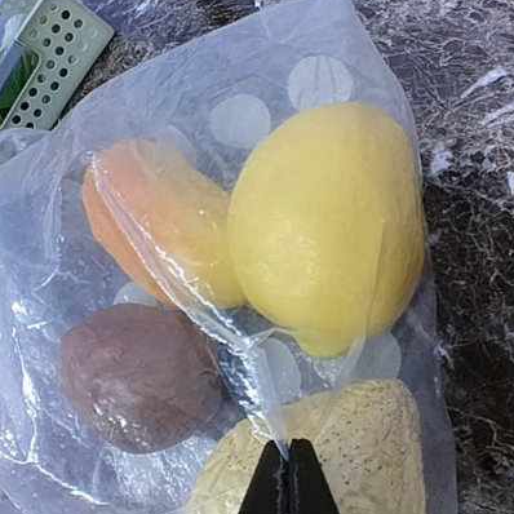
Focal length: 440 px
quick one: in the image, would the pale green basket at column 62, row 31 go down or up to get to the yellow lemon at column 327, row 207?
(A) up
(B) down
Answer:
B
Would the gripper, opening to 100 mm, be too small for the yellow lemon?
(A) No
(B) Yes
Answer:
A
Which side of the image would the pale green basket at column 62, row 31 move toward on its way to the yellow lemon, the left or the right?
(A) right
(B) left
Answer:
A
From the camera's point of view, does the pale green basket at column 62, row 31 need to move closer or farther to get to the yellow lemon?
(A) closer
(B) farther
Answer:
A
